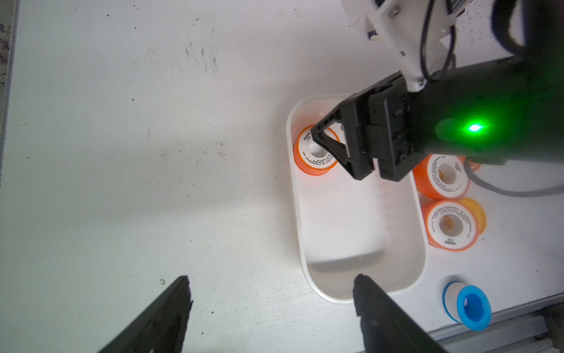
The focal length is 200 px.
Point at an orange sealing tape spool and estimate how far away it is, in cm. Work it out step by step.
Location: (314, 159)
Edges: (298, 135), (323, 174)
Size in pixels = √((323 - 298)² + (174 - 135)²) = 46 px
Real size ≈ 6.6 cm
Distance = focal length × real size / size in pixels = 200 × 6.6 / 46 = 28.7 cm
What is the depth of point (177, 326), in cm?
8.3
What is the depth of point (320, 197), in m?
0.306
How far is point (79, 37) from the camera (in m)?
0.317
